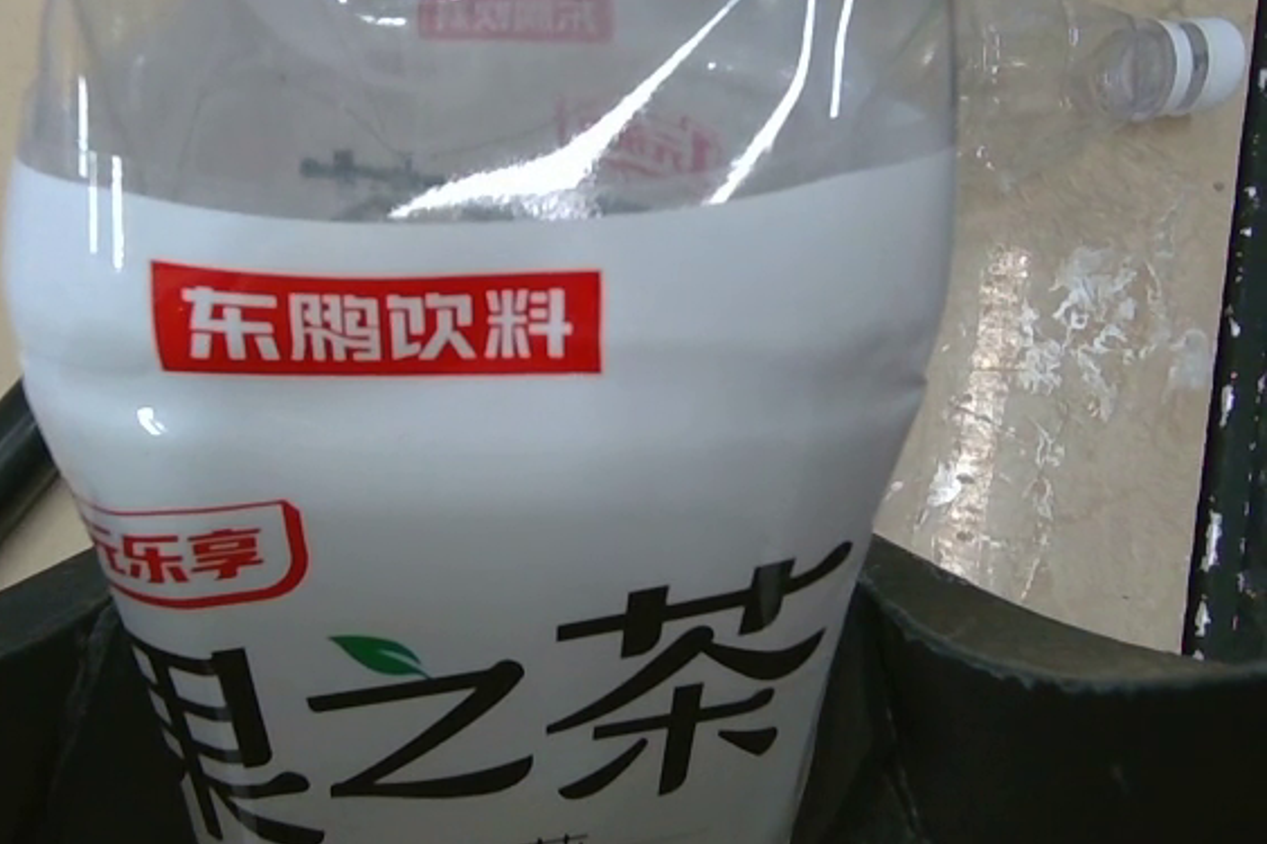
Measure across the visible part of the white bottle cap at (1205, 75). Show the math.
Physical span: about 3.0 cm
Endpoints: (1202, 18), (1207, 108)
Span in the image = sqrt((1207 - 1202)^2 + (108 - 18)^2) = 90 px
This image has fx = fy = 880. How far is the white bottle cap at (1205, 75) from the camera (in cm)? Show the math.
Depth = focal length * physical span / span in the image = 880 * 3.0 / 90 = 29.3 cm
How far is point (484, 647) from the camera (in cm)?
6.3
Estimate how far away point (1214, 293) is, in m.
0.282
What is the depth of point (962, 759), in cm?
6.5
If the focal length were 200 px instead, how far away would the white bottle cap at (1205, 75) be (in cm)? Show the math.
Depth = focal length * physical span / span in the image = 200 * 3.0 / 90 = 6.7 cm
